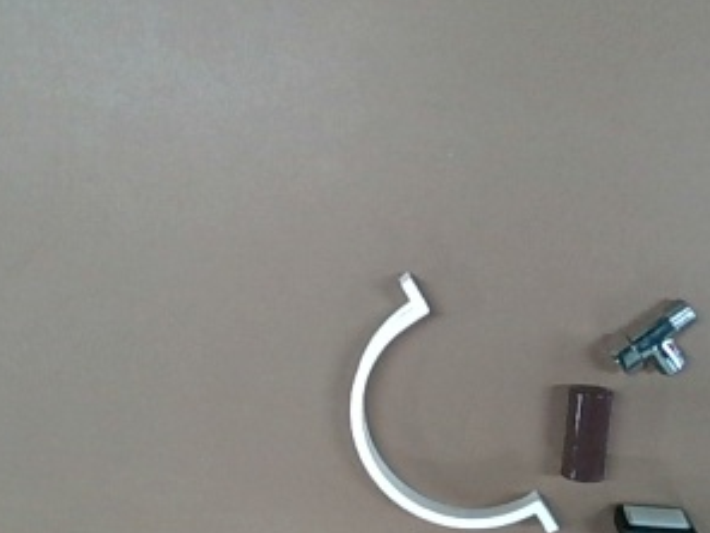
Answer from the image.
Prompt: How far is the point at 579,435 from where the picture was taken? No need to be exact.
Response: I'd say 0.60 meters.

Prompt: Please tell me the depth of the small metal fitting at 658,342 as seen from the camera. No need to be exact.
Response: About 0.60 meters.

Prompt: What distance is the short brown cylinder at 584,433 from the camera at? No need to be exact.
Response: It's roughly 0.60 meters from the lens.

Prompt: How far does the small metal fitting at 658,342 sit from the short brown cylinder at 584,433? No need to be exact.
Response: Approximately 0.08 meters.

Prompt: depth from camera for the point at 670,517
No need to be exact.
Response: About 0.60 meters from the camera.

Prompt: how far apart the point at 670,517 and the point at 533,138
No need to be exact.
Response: It's about 0.27 meters.

